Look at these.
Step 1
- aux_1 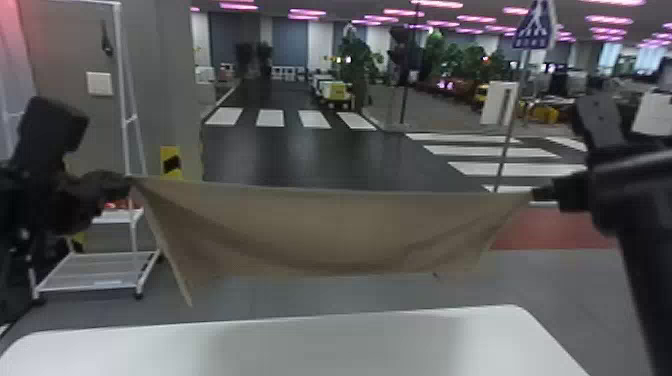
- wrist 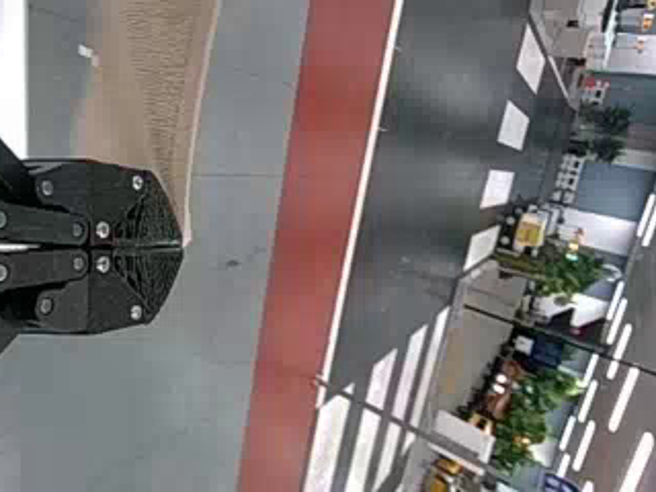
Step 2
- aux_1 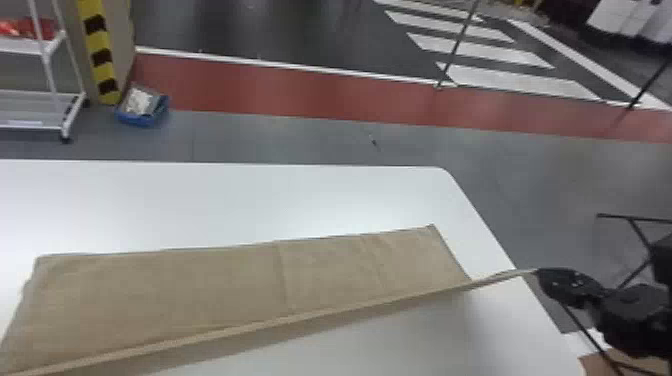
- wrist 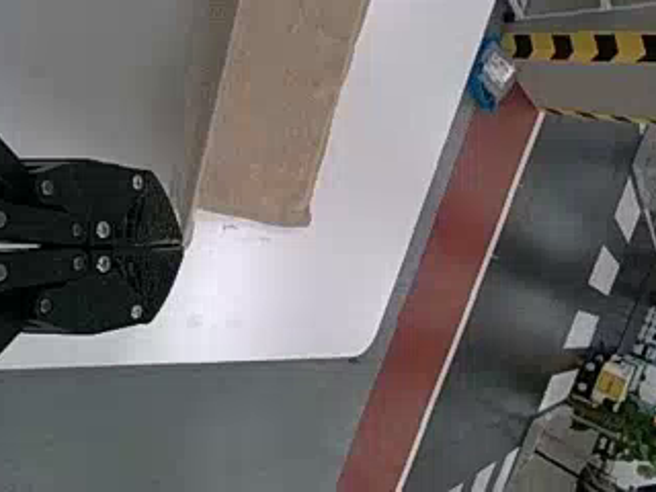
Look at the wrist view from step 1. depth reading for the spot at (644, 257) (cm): 990
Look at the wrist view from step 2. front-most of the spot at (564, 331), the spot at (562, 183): spot at (562, 183)
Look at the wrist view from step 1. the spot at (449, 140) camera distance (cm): 424
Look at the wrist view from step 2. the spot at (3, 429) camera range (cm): 109
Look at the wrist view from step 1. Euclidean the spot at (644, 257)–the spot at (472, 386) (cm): 485
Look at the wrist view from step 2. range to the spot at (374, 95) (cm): 51
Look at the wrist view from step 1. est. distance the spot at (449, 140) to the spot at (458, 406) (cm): 666
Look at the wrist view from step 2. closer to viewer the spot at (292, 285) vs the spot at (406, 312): spot at (292, 285)
